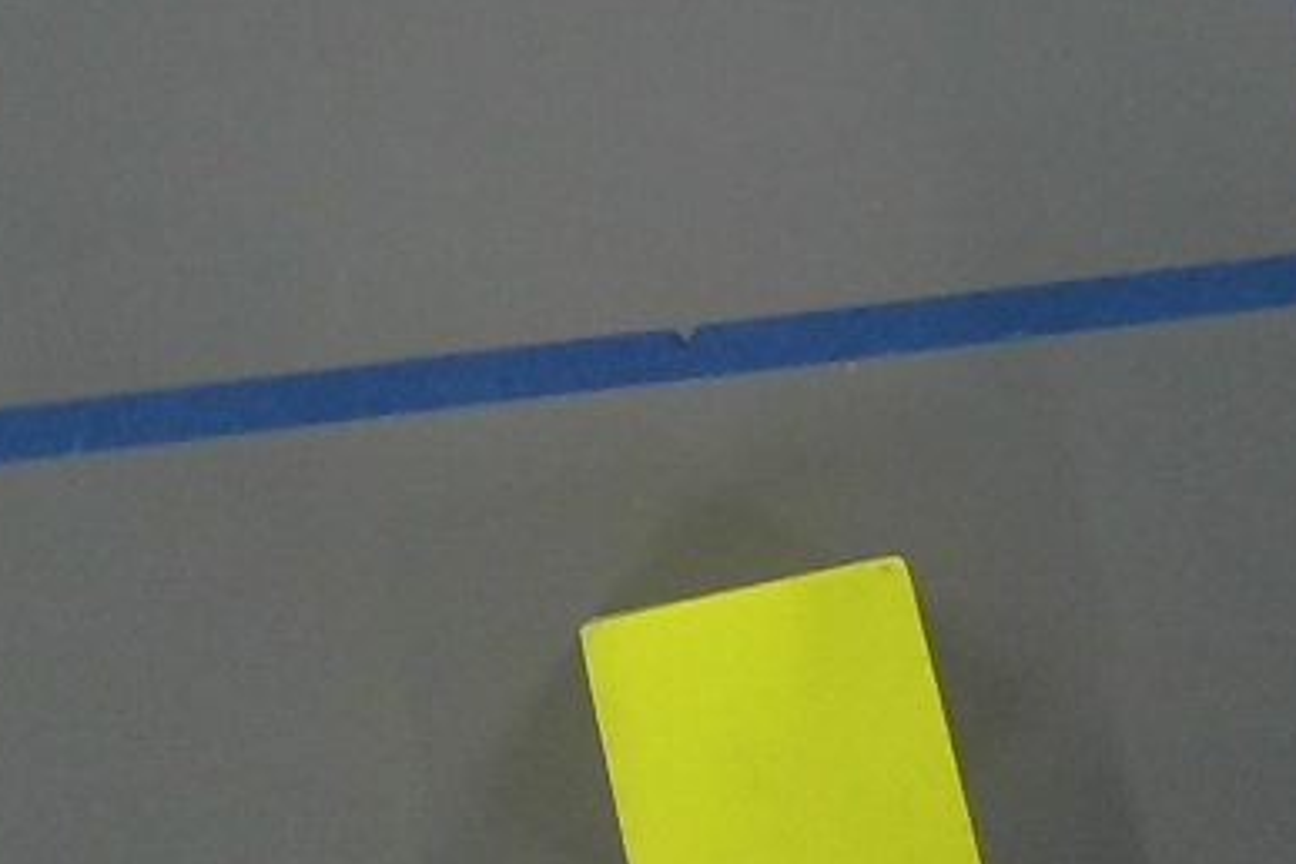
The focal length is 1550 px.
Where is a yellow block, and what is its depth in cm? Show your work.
Location: (771, 718)
Opposite edges: (613, 798), (947, 726)
Apparent span = √((947 − 613)² + (798 − 726)²) = 342 px
Physical span ≈ 4.4 cm
Distance = focal length × physical span ÷ apparent span = 1550 × 4.4 ÷ 342 = 19.9 cm
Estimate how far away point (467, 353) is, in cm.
24.5
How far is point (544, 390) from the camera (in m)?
0.24
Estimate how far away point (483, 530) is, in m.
0.24
